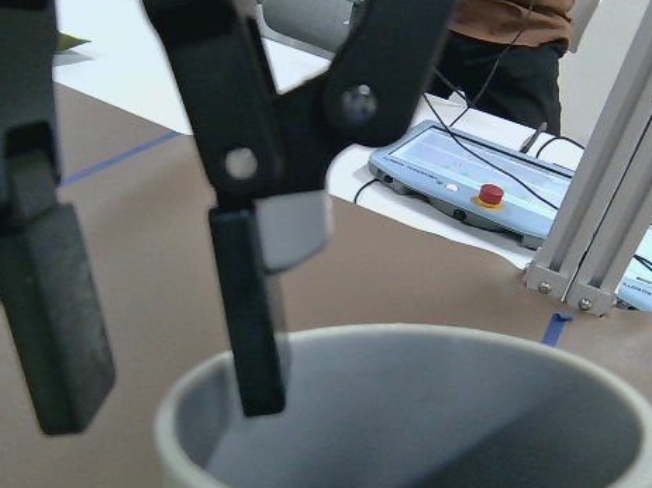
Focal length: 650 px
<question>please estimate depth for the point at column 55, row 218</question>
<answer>11.7 cm</answer>
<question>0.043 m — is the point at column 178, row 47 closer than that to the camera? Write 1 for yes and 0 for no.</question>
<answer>0</answer>
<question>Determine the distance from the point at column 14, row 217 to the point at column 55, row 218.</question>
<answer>1.0 cm</answer>
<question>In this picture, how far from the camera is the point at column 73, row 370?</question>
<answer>11.4 cm</answer>
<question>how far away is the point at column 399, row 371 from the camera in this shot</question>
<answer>15.2 cm</answer>
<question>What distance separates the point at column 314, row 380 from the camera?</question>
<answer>14.7 cm</answer>
